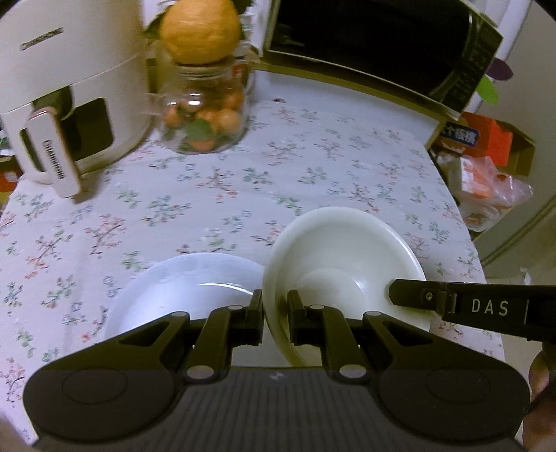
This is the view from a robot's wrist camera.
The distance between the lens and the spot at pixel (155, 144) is 0.340 meters.
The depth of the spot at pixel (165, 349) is 0.067 meters.
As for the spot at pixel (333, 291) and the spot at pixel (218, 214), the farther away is the spot at pixel (218, 214).
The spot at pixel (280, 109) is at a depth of 0.450 meters.
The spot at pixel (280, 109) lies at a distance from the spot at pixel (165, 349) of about 0.473 meters.
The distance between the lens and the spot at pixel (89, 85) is 0.198 meters.
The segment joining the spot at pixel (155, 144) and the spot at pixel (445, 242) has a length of 0.484 meters.
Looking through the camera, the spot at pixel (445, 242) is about 0.359 meters away.
